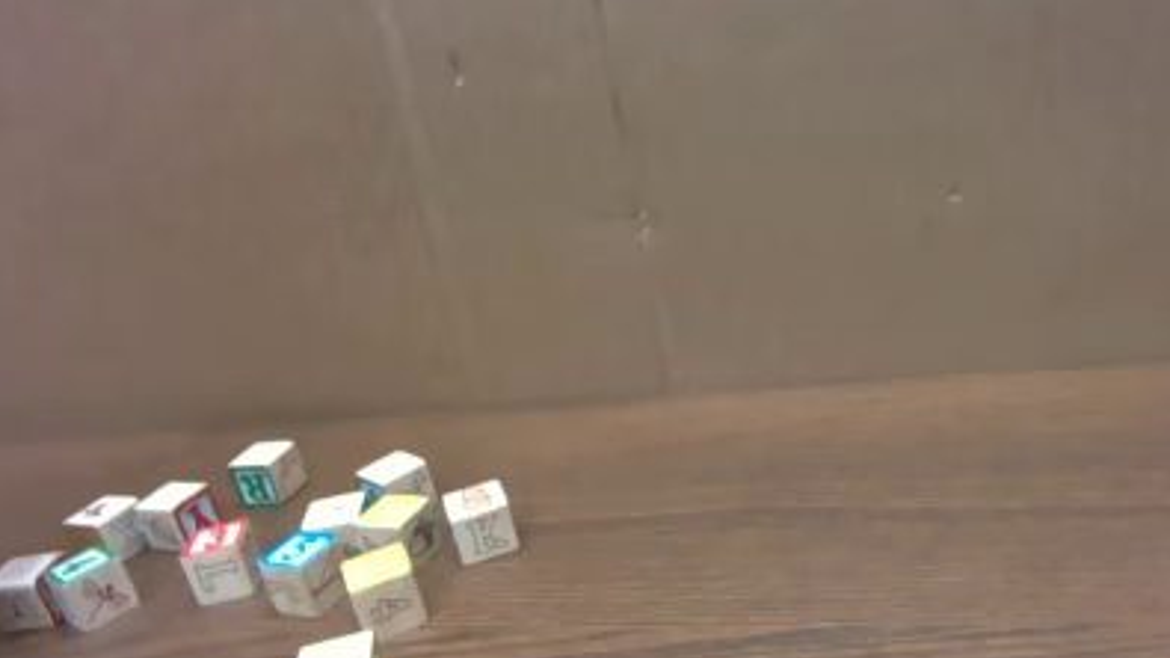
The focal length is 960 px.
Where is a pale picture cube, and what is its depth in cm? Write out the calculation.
Pixel: (475, 505)
Edge pixels: (471, 486), (491, 557)
Span in the image = sqrt((491 - 471)^2 + (557 - 486)^2) = 74 px
Real span: about 3.8 cm
Depth = focal length * real span / span in the image = 960 * 3.8 / 74 = 49.3 cm
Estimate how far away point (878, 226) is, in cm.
58.7
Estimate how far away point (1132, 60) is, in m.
0.522
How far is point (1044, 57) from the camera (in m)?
0.529
